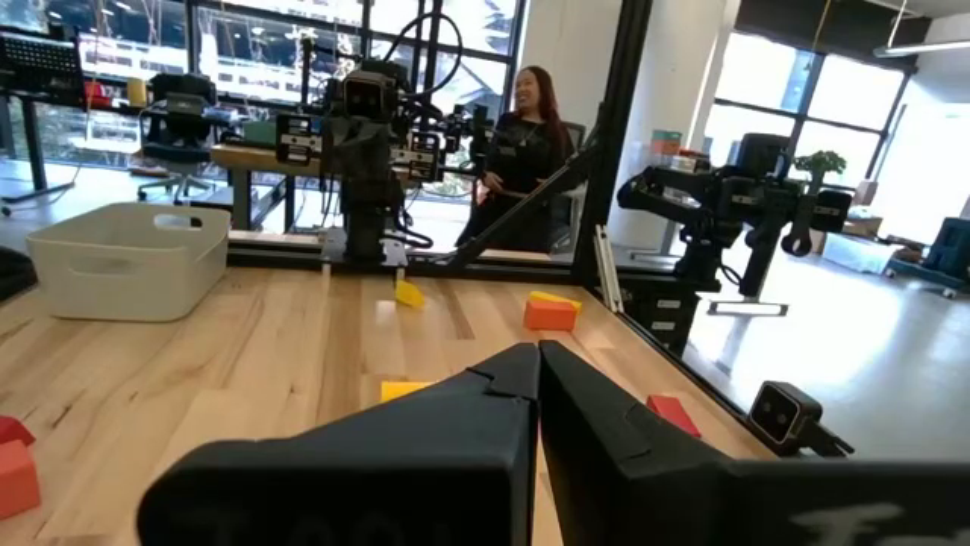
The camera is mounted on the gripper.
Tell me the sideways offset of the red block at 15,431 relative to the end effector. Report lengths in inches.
Estimate: 12.4 in to the left.
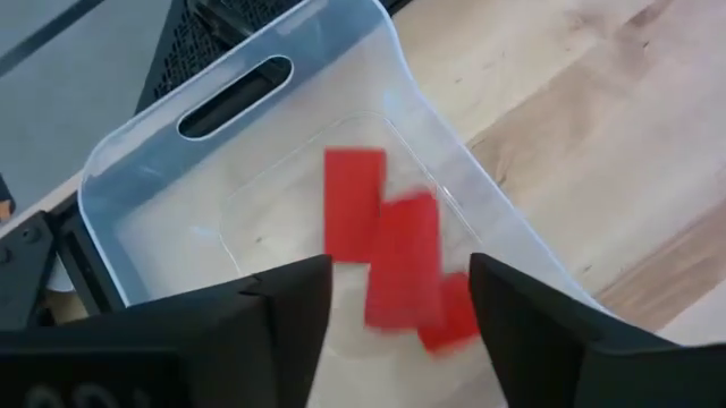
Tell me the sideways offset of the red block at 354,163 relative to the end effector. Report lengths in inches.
Estimate: 0.7 in to the left.
